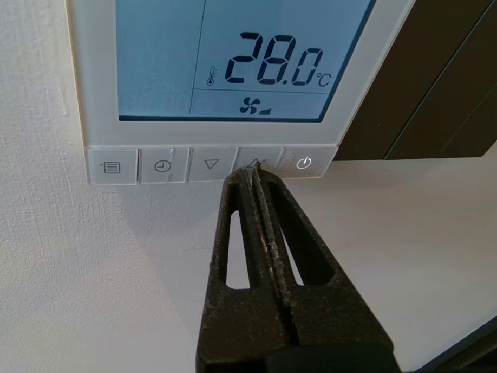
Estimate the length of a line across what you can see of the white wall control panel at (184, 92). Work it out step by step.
True size ≈ 8.5 cm
Edges: (77, 92), (366, 92)
Size in pixels = 366 - 77 = 289 px
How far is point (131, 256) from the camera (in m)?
0.17
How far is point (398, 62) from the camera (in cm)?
10.7
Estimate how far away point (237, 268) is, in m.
0.19
